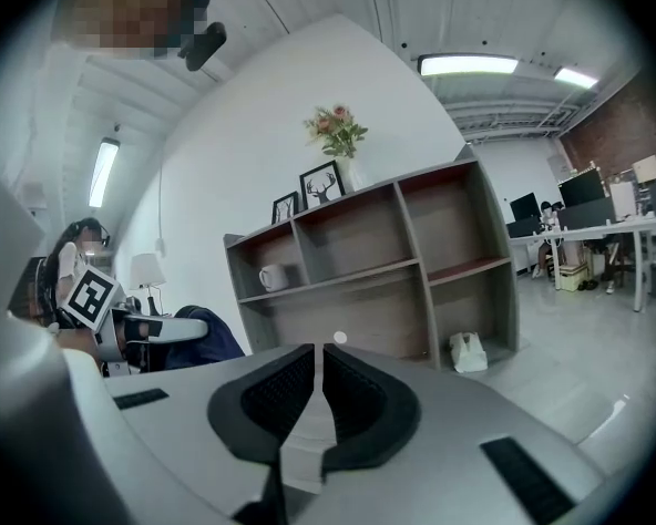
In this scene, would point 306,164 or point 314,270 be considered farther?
point 306,164

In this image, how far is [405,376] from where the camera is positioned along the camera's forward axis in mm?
64

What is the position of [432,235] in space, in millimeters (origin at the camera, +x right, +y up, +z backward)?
(337, 87, -487)

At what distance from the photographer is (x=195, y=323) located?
0.563 feet

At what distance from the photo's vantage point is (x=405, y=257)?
1.686 ft

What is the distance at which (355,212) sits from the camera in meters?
0.559

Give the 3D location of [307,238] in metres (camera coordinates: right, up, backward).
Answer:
(-0.069, 0.080, -0.553)

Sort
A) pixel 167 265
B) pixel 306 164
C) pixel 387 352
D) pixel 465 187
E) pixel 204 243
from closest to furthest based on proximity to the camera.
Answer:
pixel 465 187, pixel 387 352, pixel 306 164, pixel 204 243, pixel 167 265

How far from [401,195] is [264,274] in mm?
491

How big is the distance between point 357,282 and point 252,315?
0.429 metres

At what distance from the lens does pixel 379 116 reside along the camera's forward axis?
0.504 meters

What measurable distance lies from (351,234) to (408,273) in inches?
8.92

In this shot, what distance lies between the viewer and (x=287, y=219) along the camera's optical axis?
49.3cm

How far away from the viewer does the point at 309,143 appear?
594 mm

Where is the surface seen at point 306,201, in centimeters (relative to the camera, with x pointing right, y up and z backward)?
(-7.7, 22.1, -57.4)

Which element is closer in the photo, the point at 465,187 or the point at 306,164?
the point at 465,187

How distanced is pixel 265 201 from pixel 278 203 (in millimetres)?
77

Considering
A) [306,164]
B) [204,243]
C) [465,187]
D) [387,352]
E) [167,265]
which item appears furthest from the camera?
[167,265]

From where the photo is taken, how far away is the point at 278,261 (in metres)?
0.662

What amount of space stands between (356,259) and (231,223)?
62.0 cm

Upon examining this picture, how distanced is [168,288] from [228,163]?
1050mm

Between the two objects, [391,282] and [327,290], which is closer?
[391,282]

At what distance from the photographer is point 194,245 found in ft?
2.748
